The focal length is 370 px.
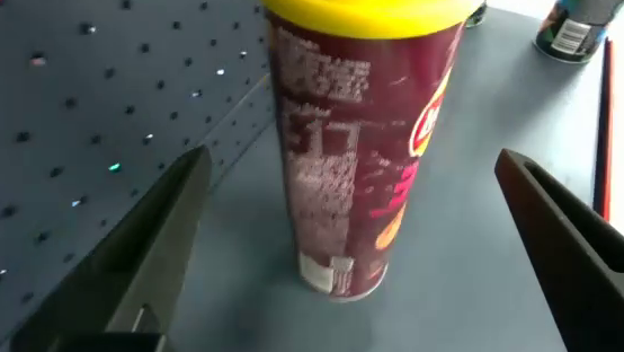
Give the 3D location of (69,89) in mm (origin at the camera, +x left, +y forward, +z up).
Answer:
(114, 178, 41)

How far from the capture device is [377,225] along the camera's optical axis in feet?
0.552

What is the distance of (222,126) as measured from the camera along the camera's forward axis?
29.2 centimetres

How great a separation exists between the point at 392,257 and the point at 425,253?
24mm

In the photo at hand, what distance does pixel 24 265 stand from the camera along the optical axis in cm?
18.7

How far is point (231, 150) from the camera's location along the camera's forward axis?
31.3cm

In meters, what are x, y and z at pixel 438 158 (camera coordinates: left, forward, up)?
(-0.112, 0.321, 0.015)

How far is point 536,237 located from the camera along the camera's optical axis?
100 mm

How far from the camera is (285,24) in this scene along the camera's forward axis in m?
0.102

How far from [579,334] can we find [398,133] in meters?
0.074

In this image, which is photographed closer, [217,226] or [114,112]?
[114,112]

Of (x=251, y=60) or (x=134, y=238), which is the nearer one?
(x=134, y=238)

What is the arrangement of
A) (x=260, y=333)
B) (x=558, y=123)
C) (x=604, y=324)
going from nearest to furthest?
(x=604, y=324)
(x=260, y=333)
(x=558, y=123)

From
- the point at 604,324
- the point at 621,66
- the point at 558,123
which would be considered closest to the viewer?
the point at 604,324

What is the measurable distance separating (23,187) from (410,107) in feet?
0.577

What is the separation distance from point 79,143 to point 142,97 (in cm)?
4.3

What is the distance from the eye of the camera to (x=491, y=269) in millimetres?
253

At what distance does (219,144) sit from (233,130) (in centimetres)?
2.0

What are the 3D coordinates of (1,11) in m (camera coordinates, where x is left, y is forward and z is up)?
(0.118, 0.144, 0.062)

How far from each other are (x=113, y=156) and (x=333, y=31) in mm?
168

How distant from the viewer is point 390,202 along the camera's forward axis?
0.157 m

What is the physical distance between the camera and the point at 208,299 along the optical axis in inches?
9.95

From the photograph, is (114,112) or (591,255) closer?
(591,255)
